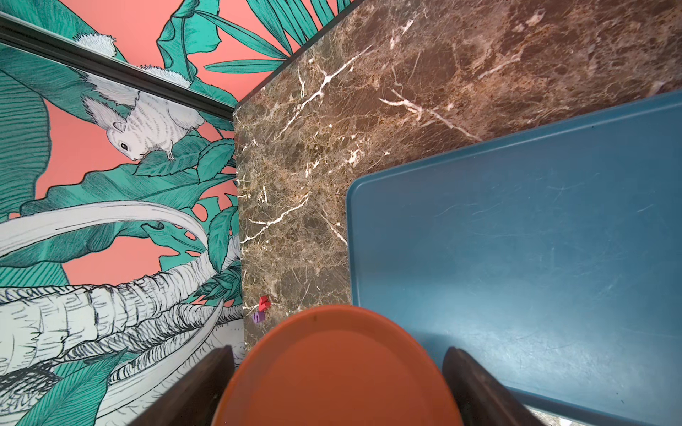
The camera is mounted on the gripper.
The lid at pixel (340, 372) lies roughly 2 centimetres from the fingertips.
